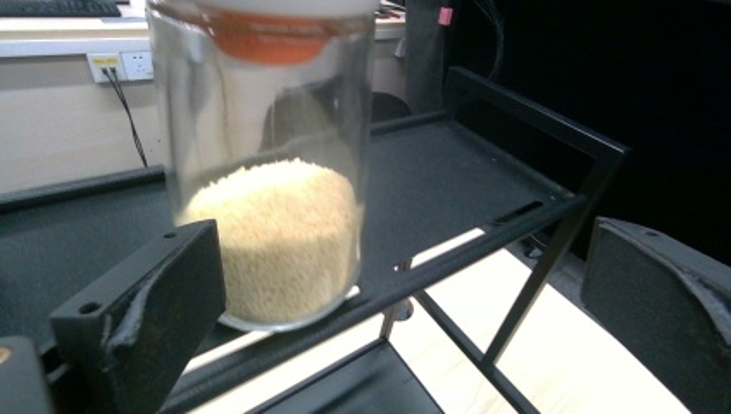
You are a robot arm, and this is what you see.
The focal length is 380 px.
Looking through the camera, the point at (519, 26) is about 70 cm away.
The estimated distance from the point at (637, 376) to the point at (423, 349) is 28 cm.
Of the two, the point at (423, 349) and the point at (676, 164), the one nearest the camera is the point at (423, 349).
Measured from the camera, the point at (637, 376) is 47 cm away.
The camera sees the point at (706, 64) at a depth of 48 cm.
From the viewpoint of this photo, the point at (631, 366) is 48 cm away.
